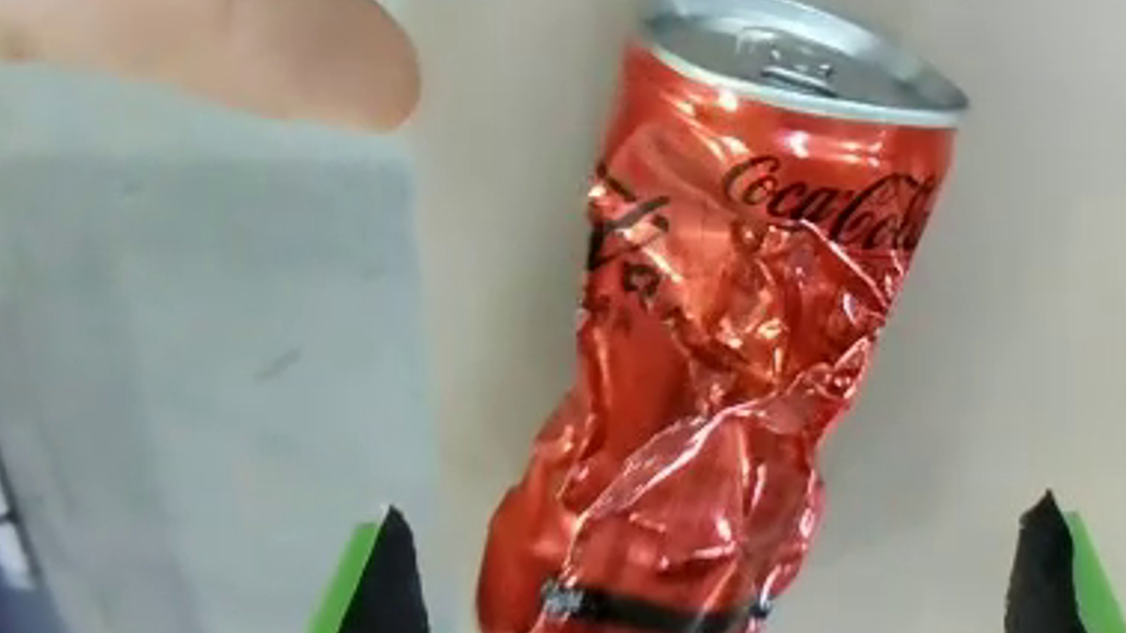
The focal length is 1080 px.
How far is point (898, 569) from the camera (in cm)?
21.7
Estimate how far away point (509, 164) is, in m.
0.193
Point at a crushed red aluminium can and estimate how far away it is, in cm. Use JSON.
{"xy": [776, 153], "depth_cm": 13.2}
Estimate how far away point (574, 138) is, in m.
0.189
